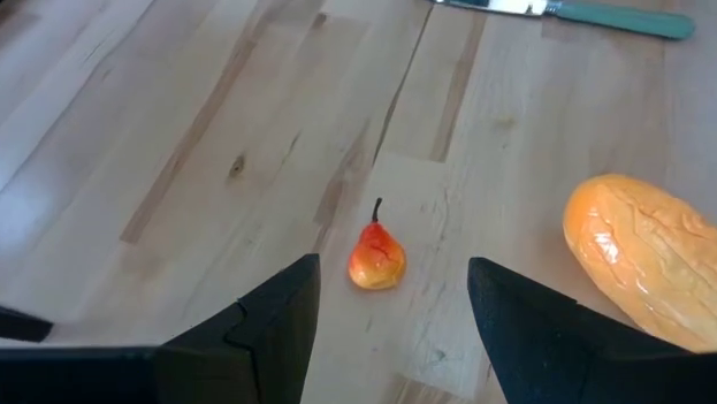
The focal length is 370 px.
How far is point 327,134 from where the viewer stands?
252mm

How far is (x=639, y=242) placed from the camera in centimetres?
16.1

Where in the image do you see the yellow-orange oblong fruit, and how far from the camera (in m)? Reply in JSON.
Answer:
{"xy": [646, 254], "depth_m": 0.159}

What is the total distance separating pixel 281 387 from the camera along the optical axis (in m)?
0.073

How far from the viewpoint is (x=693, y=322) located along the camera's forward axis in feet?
0.493

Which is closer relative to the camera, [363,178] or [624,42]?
[363,178]

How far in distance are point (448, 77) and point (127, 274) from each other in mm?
245

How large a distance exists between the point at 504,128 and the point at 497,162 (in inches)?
1.12

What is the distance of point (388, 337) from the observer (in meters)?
0.194

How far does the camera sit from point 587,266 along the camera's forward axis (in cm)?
18.3

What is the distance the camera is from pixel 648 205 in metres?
0.165

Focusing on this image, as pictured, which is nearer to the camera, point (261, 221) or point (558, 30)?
point (261, 221)

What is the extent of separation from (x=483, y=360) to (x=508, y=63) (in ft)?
0.683

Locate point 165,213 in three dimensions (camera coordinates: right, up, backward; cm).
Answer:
(-12.0, -0.7, -23.0)

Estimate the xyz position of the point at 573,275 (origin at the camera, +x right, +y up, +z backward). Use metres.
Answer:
(0.120, -0.041, -0.204)

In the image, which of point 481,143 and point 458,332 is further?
point 481,143

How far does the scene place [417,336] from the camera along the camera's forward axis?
19.3 centimetres

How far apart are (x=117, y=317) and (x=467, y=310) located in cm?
19.1

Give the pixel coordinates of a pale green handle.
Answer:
(565, 9)

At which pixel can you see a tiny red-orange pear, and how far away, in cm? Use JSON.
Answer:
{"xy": [376, 257], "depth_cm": 18.8}
